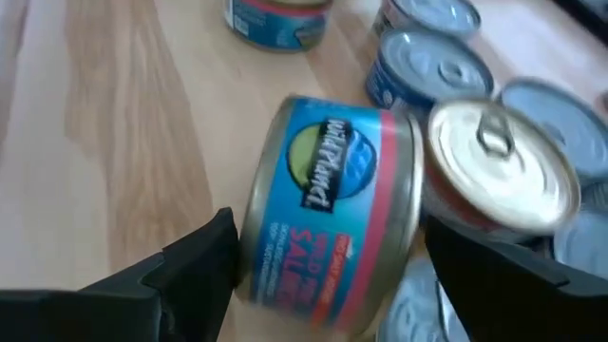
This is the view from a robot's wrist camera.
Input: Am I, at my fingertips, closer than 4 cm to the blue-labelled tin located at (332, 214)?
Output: yep
